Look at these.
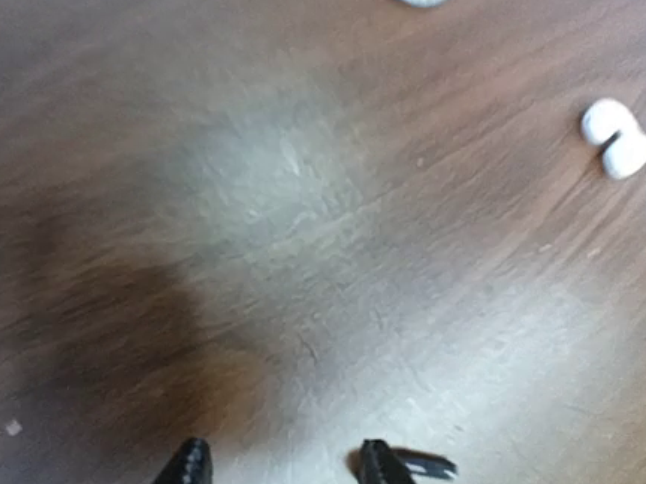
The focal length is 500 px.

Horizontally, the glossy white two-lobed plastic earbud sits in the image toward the right.
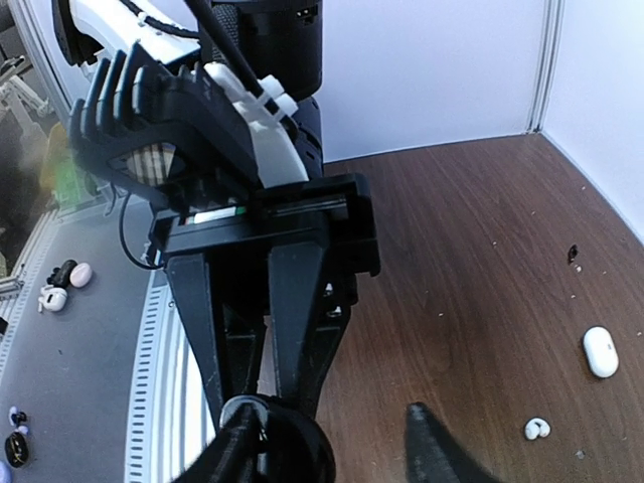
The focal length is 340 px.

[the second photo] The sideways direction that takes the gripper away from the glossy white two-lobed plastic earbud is left.
